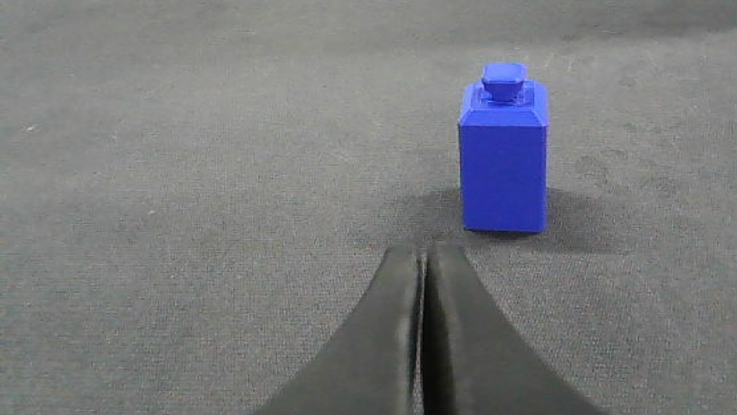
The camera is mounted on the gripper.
<question>The block width? Answer in centimetres. Reply in plain English.</question>
<answer>That'd be about 4 centimetres.</answer>
<question>What is the true length of the block, not its size in pixels? Answer in centimetres. Reply in plain English.</question>
<answer>It's 9 centimetres long.</answer>
<question>What's the distance to the block from the camera position? Answer in centimetres. Reply in plain English.</question>
<answer>About 34 centimetres.</answer>
